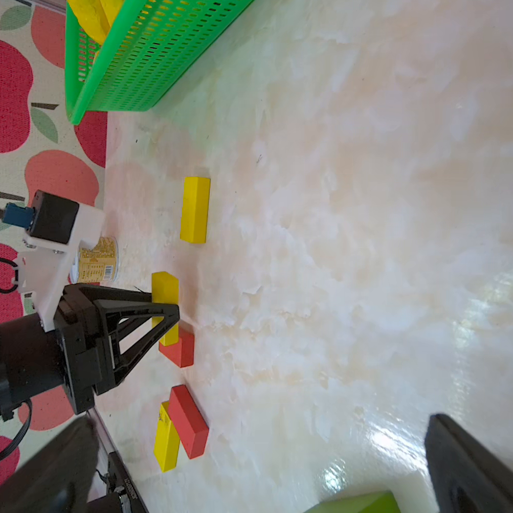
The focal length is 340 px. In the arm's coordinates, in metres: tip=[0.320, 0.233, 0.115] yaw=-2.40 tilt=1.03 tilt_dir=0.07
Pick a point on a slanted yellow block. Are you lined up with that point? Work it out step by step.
Slanted yellow block: pixel (164, 282)
Where the gripper would land, going straight down: (438, 376)
Gap right in the picture ≈ -0.216 m
Gap up in the picture ≈ 0.038 m
Picture right, in the arm's axes = (cos(yaw), sin(yaw)) = (cos(-2.40), sin(-2.40)) = (-0.737, -0.675)
Picture up, in the arm's axes = (-sin(yaw), cos(yaw)) = (0.675, -0.737)
Move = gap right × picture right + gap up × picture up = -0.216 × (-0.737, -0.675) + 0.038 × (0.675, -0.737) = (0.185, 0.118) m
New position = tip + move = (0.320, 0.233) + (0.185, 0.118) = (0.505, 0.351) m
Length of the move = √(0.185² + 0.118²) = 0.219 m
Lined up (within 0.02 m)? 0.219 ≥ 0.02, so no
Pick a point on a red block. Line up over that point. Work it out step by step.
Red block: pixel (191, 427)
Where the gripper would land, going straight down: (438, 376)
Gap right in the picture ≈ -0.227 m
Gap up in the picture ≈ -0.089 m
Picture right, in the arm's axes = (cos(yaw), sin(yaw)) = (cos(-2.40), sin(-2.40)) = (-0.737, -0.675)
Picture up, in the arm's axes = (-sin(yaw), cos(yaw)) = (0.675, -0.737)
Move = gap right × picture right + gap up × picture up = -0.227 × (-0.737, -0.675) + (-0.089) × (0.675, -0.737) = (0.107, 0.219) m
New position = tip + move = (0.320, 0.233) + (0.107, 0.219) = (0.427, 0.452) m
Length of the move = √(0.107² + 0.219²) = 0.244 m
Lined up to begin with (within 0.02 m)? 0.244 ≥ 0.02, so no
